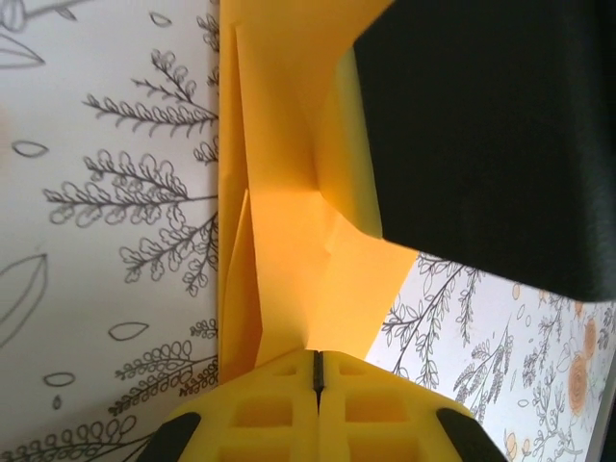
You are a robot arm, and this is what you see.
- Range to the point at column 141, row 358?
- About 2.9 inches from the camera.
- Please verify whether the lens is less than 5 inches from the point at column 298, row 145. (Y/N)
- Y
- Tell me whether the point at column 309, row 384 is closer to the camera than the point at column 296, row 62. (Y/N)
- Y
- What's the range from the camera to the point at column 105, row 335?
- Maybe 2.8 inches.
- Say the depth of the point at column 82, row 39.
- Its depth is about 2.7 inches.
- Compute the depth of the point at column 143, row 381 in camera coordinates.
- It's roughly 2.9 inches from the lens.
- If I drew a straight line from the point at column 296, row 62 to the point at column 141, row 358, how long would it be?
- The distance is about 3.2 inches.
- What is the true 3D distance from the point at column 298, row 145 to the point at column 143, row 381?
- It's about 2.6 inches.
